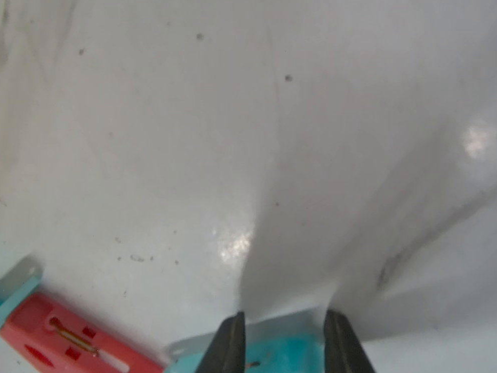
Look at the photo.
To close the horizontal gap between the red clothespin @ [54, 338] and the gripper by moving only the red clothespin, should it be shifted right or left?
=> right
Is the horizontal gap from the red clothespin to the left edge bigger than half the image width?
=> no
